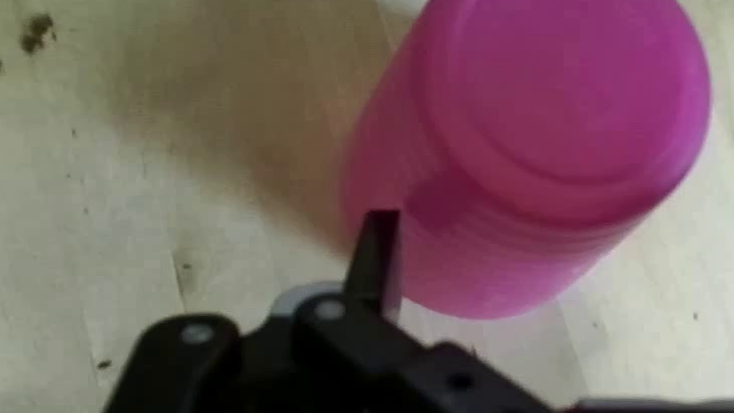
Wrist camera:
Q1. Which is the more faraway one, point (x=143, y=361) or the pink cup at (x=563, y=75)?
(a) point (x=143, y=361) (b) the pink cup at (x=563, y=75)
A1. b

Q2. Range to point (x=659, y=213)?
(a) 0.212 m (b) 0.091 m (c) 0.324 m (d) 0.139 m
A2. a

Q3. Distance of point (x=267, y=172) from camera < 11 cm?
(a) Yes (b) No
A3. b

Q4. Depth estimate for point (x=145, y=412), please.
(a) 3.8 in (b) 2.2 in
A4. a

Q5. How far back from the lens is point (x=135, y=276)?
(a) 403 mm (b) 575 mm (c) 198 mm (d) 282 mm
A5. c

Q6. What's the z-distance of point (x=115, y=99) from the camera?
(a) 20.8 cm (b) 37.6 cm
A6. a

